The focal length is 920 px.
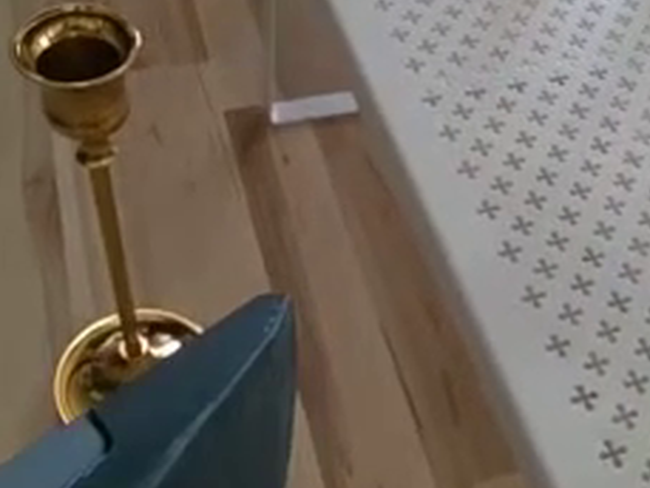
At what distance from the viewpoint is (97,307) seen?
42.4 centimetres

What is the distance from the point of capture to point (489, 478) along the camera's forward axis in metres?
0.385

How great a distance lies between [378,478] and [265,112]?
21.2 cm

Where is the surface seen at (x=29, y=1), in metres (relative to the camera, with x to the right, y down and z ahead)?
(-0.169, -0.141, 0.540)

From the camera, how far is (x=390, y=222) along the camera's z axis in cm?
46.0

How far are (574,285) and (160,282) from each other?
23.0 centimetres

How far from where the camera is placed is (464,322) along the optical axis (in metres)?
0.254

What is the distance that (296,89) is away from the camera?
512 millimetres

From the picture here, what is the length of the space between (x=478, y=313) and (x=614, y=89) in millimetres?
106

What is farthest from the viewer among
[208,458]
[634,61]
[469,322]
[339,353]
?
[339,353]

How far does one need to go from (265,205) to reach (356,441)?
13.2 cm

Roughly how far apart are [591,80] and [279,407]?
241 mm

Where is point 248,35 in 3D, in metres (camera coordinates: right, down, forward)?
(-0.044, -0.123, 0.537)

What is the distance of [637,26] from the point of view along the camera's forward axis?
0.323 metres

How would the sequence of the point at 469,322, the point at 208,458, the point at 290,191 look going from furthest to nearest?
the point at 290,191 > the point at 469,322 > the point at 208,458

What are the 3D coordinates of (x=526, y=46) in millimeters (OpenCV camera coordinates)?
(71, -69, 312)

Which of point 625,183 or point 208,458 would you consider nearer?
point 208,458

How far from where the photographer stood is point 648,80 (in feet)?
1.005

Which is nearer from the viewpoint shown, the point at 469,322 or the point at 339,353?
the point at 469,322

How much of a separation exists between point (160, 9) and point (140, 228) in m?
0.161

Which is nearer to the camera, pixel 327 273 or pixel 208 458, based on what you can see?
pixel 208 458

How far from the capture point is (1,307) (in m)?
0.422

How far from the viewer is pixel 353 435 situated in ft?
1.292
